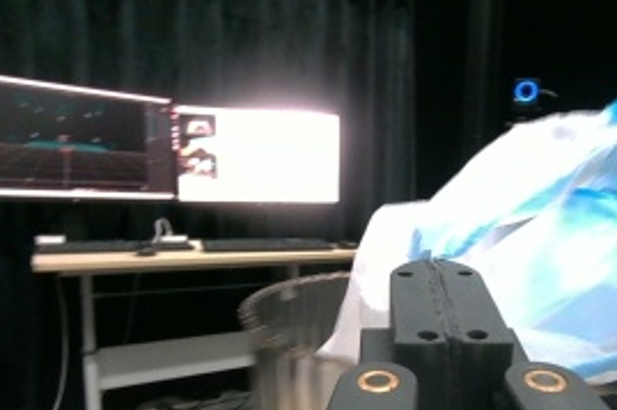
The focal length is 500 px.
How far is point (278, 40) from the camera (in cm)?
207.2
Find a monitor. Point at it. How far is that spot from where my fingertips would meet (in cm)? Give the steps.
Where the fingertips would meet: at (427, 305), depth: about 11.2 cm
Monitor: at (47, 140), depth: about 149.0 cm
Ahead = object depth - fingertip depth = 149.0 - 11.2 = 137.8 cm
Right of the fingertips: about -101.8 cm
Down from the fingertips: about -41.6 cm
Total distance = sqrt(ahead^2 + right^2 + down^2) = sqrt(137.8^2 + (-101.8)^2 + (-41.6)^2) = 176.3 cm
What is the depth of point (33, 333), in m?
1.674
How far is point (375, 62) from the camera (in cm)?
234.2
